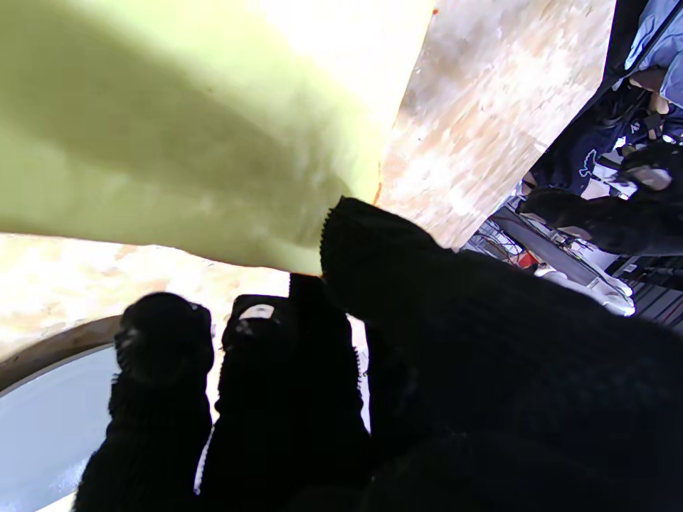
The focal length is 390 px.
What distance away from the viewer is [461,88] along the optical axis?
1.050 feet

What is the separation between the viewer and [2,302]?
17.0cm

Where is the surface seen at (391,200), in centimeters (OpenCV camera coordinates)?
(4.9, -5.5, 38.4)

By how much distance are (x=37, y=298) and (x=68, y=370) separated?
5.3 cm

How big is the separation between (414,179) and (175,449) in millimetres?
343

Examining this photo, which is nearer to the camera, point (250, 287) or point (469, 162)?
point (250, 287)

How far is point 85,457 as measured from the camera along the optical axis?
0.29m

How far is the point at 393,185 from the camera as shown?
1.189 ft

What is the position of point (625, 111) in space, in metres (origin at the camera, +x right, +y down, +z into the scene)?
(1.262, -0.644, 1.711)

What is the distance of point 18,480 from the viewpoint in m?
0.25

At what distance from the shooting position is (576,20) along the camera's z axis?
0.39 meters

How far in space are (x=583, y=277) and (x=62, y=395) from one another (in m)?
2.11

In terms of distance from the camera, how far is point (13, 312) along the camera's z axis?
0.581ft

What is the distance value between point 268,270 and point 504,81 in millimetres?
285

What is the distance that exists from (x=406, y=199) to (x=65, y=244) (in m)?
0.31

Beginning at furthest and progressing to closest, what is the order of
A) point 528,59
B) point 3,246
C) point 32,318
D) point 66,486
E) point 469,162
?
point 469,162, point 528,59, point 66,486, point 32,318, point 3,246

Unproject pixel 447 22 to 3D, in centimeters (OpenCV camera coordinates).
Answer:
(6.9, -15.0, 24.8)

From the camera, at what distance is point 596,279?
6.024 ft

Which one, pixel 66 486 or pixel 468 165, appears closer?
pixel 66 486

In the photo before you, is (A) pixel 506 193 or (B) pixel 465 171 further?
(A) pixel 506 193

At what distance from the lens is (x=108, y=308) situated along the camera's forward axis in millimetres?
219

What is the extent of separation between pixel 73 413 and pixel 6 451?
37 millimetres

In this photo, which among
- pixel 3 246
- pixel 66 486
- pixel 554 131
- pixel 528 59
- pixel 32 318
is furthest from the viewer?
pixel 554 131
